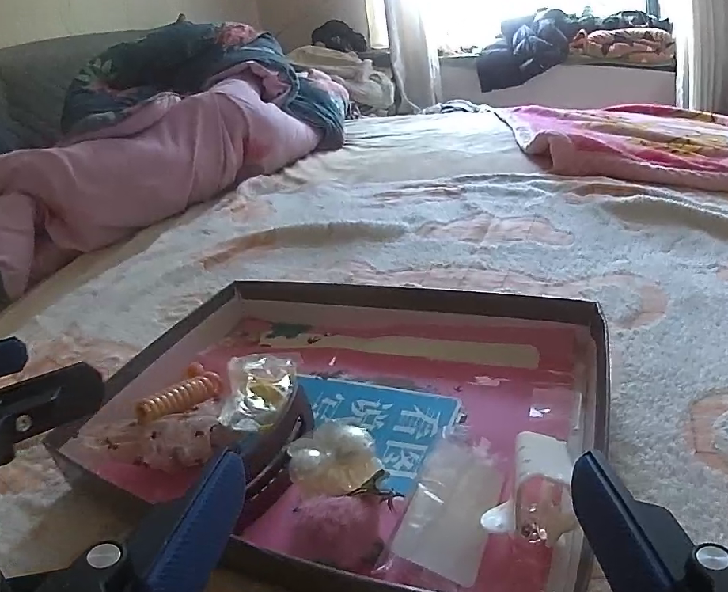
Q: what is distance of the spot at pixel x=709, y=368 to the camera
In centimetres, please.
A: I'd say 27 cm.
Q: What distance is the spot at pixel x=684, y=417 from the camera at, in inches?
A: It's about 9 in away.
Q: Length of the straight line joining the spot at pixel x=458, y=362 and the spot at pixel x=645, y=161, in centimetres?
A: Around 57 cm, point to point.
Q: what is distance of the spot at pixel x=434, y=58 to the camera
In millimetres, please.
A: It's roughly 2482 mm from the lens.
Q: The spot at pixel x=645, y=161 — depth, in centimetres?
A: About 66 cm from the camera.
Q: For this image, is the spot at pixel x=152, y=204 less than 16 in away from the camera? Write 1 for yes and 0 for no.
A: 0
